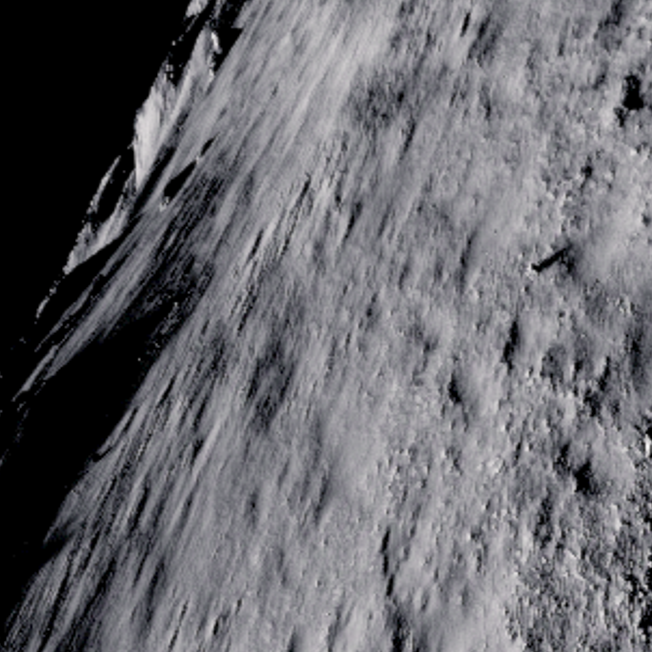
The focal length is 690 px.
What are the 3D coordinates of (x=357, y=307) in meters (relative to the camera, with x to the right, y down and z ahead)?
(0.66, -0.33, 12.95)

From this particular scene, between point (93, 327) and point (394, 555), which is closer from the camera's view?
point (394, 555)

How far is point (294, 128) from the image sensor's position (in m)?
28.7

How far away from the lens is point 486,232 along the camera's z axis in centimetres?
980

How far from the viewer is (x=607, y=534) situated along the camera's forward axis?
213 inches

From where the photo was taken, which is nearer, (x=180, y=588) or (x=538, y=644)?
(x=538, y=644)

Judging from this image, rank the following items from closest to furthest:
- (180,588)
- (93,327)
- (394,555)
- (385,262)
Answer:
1. (394,555)
2. (385,262)
3. (180,588)
4. (93,327)

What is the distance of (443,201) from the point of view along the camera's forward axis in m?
11.7

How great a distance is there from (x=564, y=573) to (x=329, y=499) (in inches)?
200

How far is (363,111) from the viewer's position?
19.6 metres

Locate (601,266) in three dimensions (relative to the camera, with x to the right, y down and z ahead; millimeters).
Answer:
(2976, -639, 7124)

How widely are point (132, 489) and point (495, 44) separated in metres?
15.5

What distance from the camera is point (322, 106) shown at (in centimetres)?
2563

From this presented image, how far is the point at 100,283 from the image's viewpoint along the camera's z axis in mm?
74189

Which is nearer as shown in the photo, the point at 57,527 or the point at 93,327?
the point at 57,527

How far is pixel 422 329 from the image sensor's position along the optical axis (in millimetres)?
10196

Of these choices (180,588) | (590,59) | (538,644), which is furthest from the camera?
(180,588)

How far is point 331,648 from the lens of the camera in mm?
8319

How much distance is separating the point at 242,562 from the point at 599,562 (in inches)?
311

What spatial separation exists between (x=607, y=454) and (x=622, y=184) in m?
3.30

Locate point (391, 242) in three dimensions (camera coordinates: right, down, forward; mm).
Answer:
(1300, -1534, 12938)

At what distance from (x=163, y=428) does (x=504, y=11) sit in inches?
584

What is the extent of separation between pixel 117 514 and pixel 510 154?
16.0m
